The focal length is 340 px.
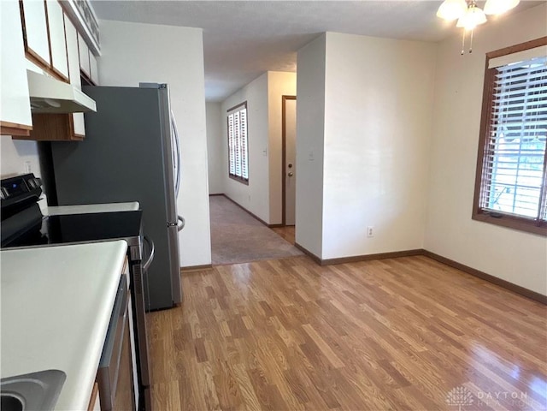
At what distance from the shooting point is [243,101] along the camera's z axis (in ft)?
21.1

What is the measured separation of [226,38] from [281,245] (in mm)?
2513

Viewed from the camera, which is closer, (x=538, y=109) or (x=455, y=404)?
(x=455, y=404)

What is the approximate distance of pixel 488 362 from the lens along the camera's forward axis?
79.0 inches

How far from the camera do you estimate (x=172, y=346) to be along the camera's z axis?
7.16 feet

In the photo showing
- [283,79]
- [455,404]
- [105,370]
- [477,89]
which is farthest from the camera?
[283,79]

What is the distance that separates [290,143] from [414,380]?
4037mm

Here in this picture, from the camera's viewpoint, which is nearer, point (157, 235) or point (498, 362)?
point (498, 362)

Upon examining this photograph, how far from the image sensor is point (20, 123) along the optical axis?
1059mm

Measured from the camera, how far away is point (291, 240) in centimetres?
469

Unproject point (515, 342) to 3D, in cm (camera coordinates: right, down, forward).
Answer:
(159, 90, 221)

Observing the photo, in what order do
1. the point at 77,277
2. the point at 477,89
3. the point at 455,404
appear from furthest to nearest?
1. the point at 477,89
2. the point at 455,404
3. the point at 77,277

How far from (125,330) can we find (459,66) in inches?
148

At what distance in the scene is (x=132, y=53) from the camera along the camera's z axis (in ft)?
10.1

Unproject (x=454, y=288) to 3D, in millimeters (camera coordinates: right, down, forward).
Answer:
(1642, 757, 3055)

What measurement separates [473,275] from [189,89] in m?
3.36

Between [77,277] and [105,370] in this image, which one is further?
[77,277]

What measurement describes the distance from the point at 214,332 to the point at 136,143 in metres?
1.45

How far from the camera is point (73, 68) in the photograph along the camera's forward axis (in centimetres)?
211

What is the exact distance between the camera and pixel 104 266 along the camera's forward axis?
1.16m

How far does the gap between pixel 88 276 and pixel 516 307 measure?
3071 millimetres

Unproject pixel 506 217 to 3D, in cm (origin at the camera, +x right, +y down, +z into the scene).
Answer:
(211, 11, 304)

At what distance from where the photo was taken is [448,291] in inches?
118
